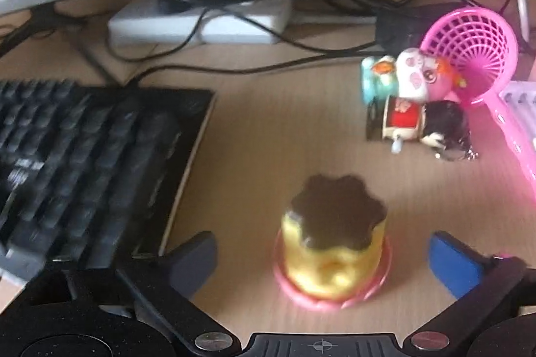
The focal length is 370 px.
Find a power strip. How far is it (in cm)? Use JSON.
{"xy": [152, 18], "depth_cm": 30.9}
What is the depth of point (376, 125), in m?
0.222
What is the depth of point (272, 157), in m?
0.218
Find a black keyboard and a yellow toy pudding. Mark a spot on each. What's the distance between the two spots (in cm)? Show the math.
Black keyboard: pixel (40, 173), depth ≈ 15.4 cm
Yellow toy pudding: pixel (332, 226), depth ≈ 13.4 cm
Gap in the image plane ≈ 15.4 cm
Depth gap = 15.4 - 13.4 = 2.0 cm
Total distance = √(gap in the image plane² + depth gap²) = √(15.4² + 2.0²) = 15.5 cm
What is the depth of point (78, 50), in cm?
28.8
